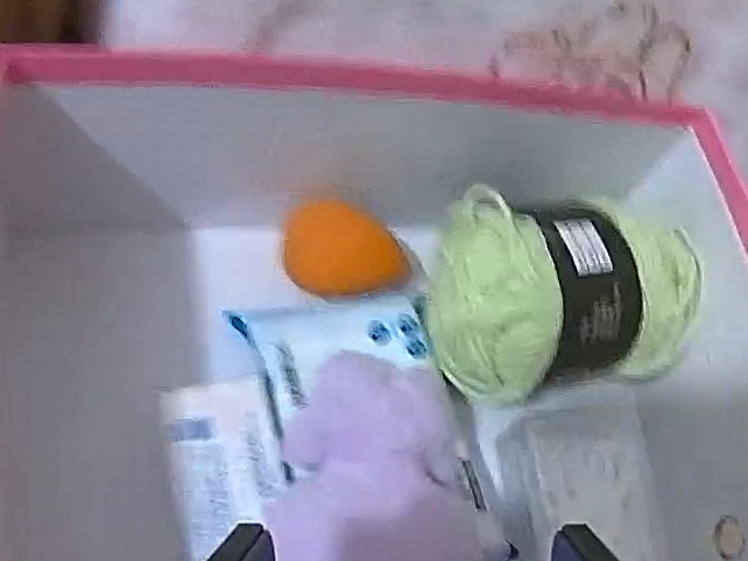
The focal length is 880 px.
If the orange egg-shaped sponge were laid flat and centered on top of the purple plush toy, would it overhang the edges?

no

Would you be wrong to say the pink box seen at x=134, y=187 is in neither the centre nor the left of the picture?

yes

When sorting by increasing size, is it an error if the orange egg-shaped sponge comes earlier than the purple plush toy?

no

Which has less clearance from the photo's bottom edge, the purple plush toy or the orange egg-shaped sponge?

the purple plush toy

